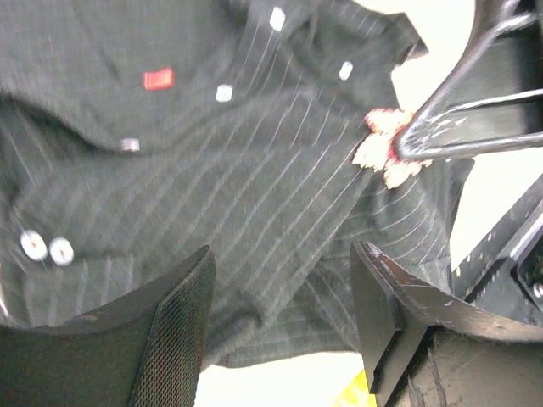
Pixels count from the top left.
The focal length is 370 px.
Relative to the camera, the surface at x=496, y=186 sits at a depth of 0.468 meters.
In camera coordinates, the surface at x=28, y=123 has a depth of 0.245 meters.
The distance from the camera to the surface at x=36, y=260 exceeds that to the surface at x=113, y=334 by 0.161 meters.
